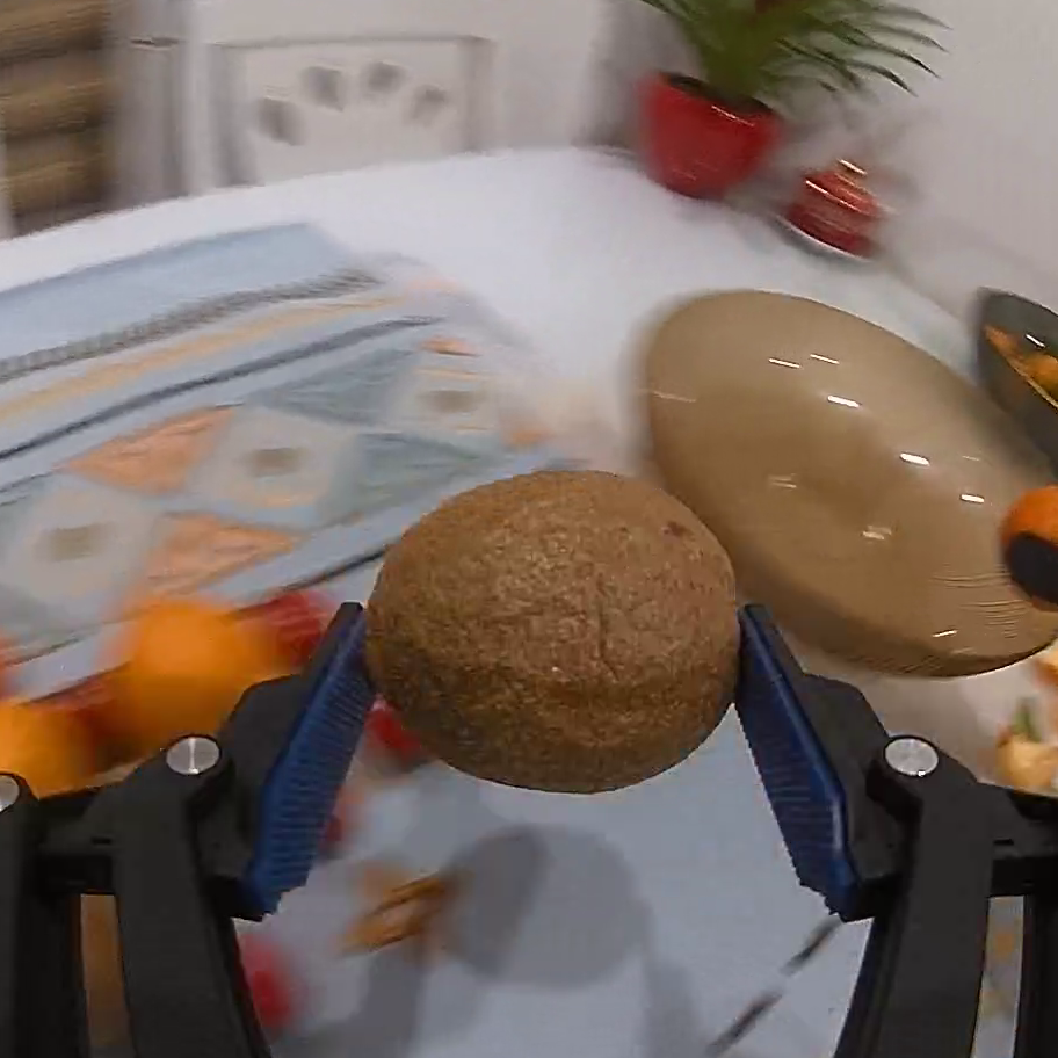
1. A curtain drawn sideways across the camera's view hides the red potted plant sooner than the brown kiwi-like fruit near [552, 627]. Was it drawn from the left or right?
Right
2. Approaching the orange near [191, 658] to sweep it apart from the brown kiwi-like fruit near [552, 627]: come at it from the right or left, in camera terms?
Right
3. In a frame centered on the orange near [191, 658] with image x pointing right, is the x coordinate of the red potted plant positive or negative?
Positive
